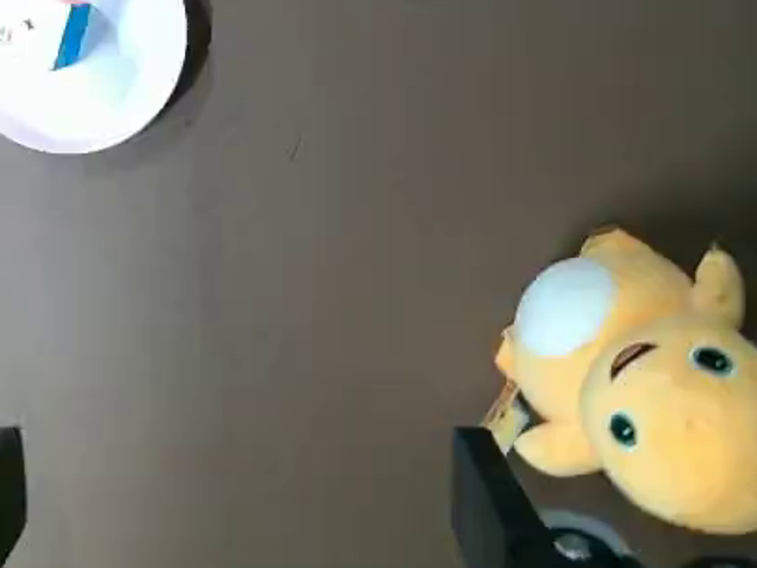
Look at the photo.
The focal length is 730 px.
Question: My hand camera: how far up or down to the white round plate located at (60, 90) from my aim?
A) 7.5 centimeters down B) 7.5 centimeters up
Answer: B

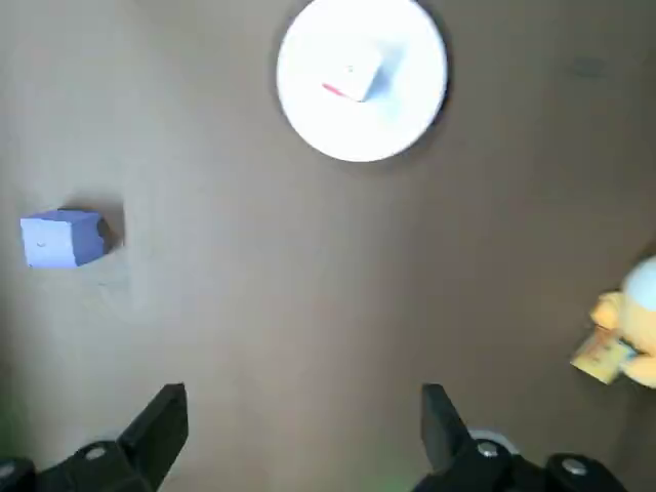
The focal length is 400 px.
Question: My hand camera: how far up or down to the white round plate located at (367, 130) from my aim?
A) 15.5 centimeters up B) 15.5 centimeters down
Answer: A

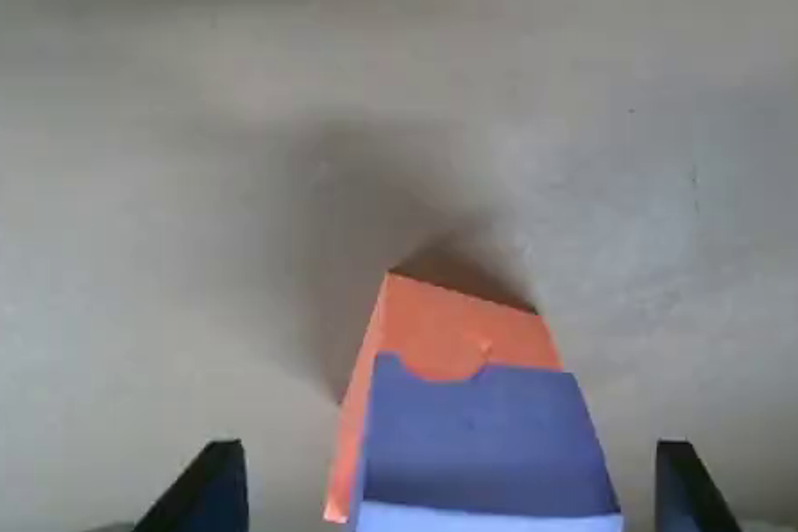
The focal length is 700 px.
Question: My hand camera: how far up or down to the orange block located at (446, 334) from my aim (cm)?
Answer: 0.9 centimeters up

